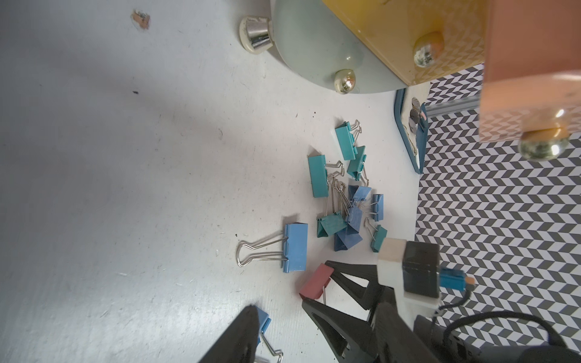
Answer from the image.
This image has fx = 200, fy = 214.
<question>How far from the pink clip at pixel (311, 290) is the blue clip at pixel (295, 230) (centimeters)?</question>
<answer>6.8 cm</answer>
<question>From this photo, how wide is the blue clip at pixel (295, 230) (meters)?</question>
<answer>0.027 m</answer>
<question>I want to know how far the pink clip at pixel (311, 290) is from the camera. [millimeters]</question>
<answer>234 mm</answer>
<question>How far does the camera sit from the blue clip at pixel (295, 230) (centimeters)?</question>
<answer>23.1 cm</answer>
